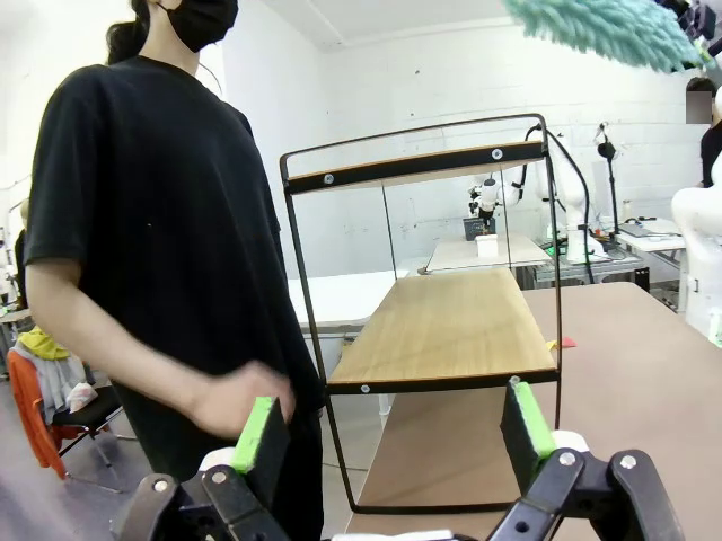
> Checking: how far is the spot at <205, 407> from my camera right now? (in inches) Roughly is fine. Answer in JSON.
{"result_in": 16}
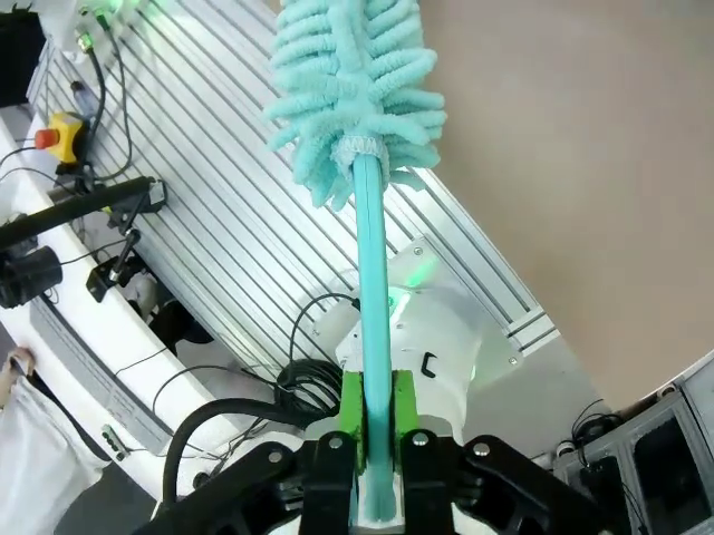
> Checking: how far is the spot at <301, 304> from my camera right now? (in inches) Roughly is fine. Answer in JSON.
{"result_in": 25}
